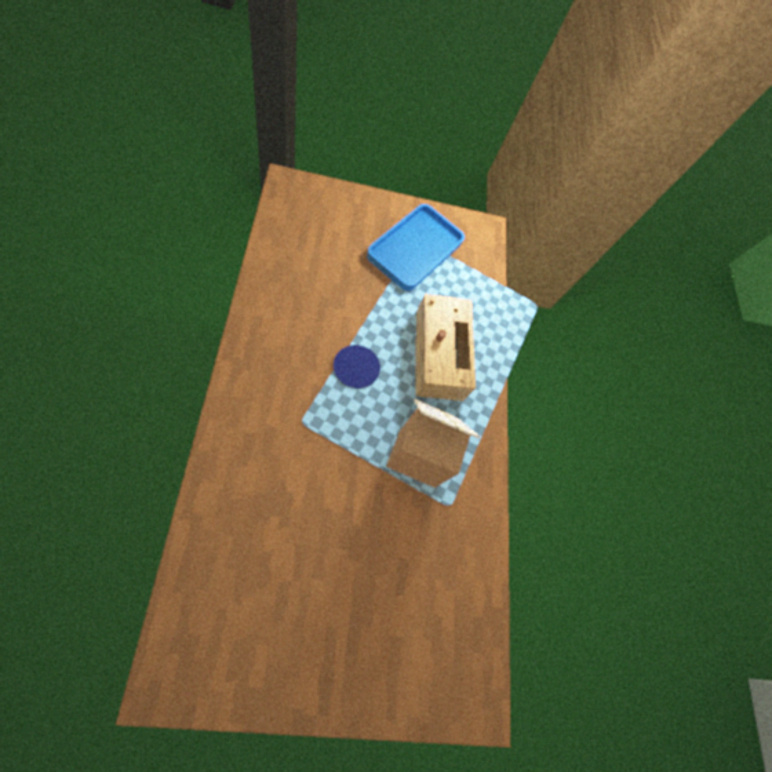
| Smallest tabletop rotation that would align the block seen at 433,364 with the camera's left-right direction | 88 degrees |
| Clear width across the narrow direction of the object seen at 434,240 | 0.121 m |
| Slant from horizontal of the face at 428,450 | 1 degree |
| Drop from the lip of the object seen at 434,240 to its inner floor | 0.016 m |
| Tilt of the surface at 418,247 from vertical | 90 degrees |
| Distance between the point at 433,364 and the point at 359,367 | 0.147 m |
